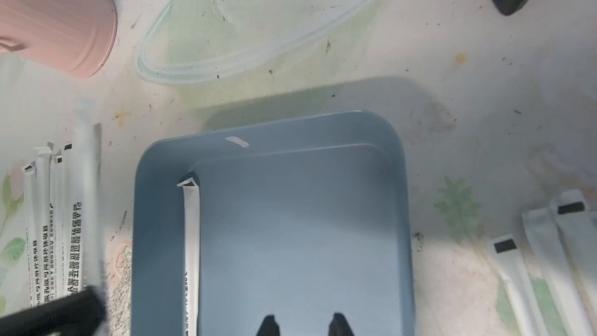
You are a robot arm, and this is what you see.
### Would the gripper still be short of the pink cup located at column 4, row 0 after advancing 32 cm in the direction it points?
no

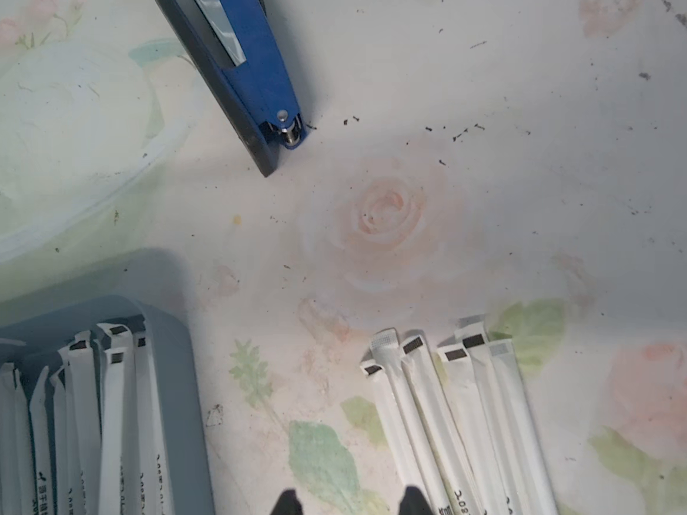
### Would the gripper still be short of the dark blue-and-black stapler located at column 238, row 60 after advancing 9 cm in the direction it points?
yes

